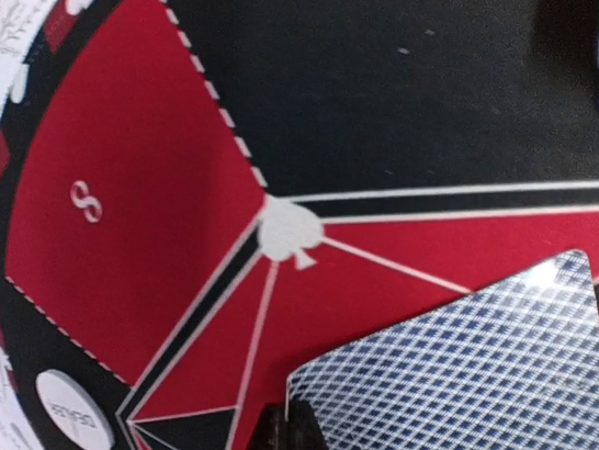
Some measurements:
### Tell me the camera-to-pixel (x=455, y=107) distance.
Pixel (x=455, y=107) appears at a camera distance of 67 mm.

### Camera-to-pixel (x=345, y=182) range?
Pixel (x=345, y=182) lies at roughly 77 mm from the camera.

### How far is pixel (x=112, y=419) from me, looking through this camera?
The range from the camera to pixel (x=112, y=419) is 128 mm.

